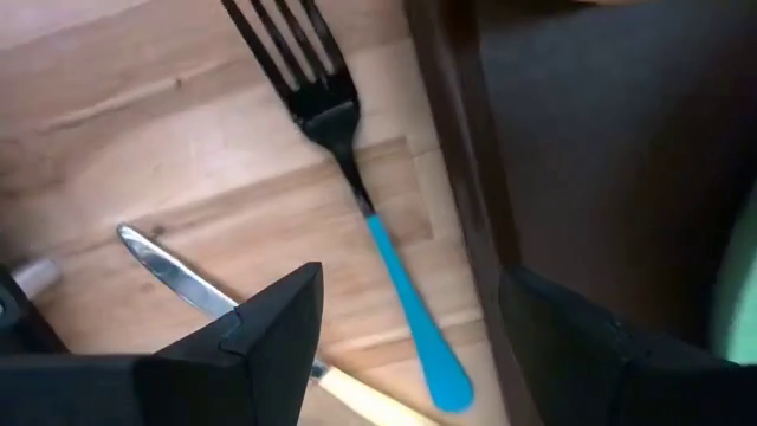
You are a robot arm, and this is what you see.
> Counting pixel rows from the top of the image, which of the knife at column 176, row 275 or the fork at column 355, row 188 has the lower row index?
the fork
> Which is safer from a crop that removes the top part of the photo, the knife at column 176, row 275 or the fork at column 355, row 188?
the knife
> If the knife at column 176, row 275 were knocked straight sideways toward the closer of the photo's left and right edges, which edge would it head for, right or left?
left
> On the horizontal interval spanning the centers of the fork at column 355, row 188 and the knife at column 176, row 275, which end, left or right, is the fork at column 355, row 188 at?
right
